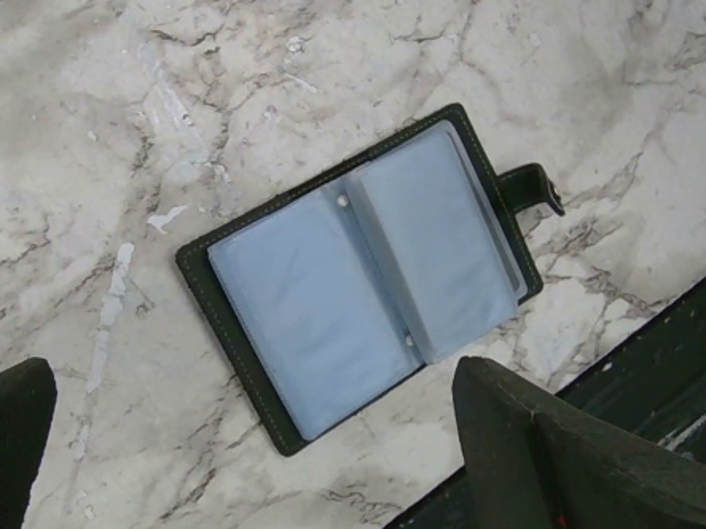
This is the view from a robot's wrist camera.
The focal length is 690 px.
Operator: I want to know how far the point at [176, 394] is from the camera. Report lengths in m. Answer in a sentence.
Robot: It's about 0.286 m away.
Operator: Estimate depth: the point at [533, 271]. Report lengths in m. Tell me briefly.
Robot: Roughly 0.356 m from the viewpoint.
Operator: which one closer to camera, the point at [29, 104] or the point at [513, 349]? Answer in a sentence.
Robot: That would be the point at [29, 104].
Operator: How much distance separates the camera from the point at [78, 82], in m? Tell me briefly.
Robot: 0.273 m.
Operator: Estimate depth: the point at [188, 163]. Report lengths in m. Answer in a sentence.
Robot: I'd estimate 0.291 m.
